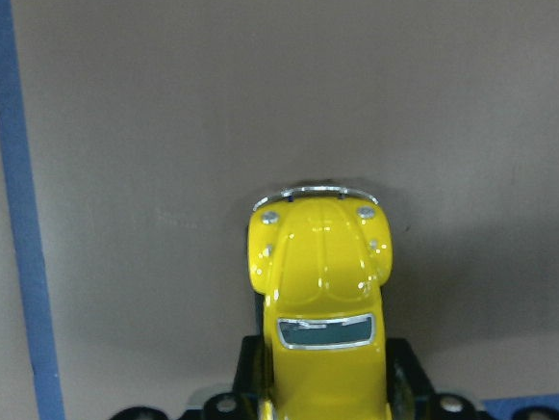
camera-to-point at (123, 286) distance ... 168 mm.
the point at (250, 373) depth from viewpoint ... 136 mm.
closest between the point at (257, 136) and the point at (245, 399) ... The point at (245, 399).
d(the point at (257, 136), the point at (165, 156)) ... 33 mm.
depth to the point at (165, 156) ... 159 mm.
